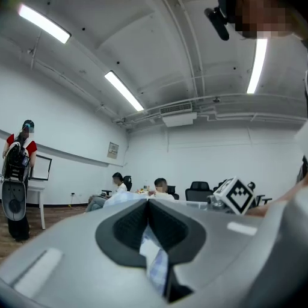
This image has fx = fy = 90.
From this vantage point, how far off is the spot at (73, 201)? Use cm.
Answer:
174.5 centimeters
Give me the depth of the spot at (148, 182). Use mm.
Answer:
2882 millimeters
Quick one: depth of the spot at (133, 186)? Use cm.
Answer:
302.7 centimeters
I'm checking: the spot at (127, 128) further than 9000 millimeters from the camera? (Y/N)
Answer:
N
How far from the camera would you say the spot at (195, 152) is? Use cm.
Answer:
261.7 centimeters
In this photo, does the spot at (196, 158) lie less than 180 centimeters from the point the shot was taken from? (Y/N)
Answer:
N
